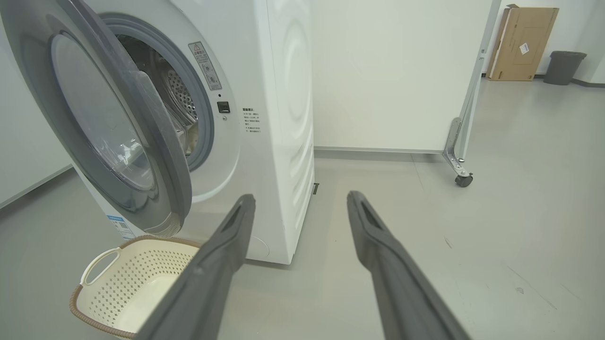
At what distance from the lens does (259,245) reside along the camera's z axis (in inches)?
24.47

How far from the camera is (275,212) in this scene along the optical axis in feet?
1.774

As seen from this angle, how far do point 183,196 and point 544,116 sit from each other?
7.098ft

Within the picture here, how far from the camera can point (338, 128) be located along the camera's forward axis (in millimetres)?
1106

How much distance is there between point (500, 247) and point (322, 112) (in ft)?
2.638

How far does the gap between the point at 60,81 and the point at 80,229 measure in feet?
2.316

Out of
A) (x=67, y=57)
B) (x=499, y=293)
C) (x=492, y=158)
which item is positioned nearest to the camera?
(x=67, y=57)

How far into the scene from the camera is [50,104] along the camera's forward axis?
481 mm

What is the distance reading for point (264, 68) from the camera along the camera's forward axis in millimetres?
378

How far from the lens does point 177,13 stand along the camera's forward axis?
36.4 centimetres

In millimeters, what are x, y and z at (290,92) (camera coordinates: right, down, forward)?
(-24, -166, 522)

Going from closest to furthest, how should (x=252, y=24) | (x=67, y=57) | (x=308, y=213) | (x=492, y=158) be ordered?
(x=252, y=24) → (x=67, y=57) → (x=308, y=213) → (x=492, y=158)

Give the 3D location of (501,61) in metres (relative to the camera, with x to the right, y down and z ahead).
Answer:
(2.004, -1.060, 2.288)

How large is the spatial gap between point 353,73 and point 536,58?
2.580 meters

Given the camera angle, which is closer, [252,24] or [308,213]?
[252,24]

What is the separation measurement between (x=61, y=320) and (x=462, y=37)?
1.548 metres

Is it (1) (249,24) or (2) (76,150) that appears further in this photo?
(2) (76,150)

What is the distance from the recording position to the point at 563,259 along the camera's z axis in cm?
62.1

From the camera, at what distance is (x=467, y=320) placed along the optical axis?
0.513 metres

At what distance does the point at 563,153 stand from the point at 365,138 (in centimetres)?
98.1

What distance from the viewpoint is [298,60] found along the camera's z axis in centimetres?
55.7

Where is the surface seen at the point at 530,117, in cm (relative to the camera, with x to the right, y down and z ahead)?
(151.0, -32.6, 150.3)

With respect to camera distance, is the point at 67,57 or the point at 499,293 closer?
the point at 67,57
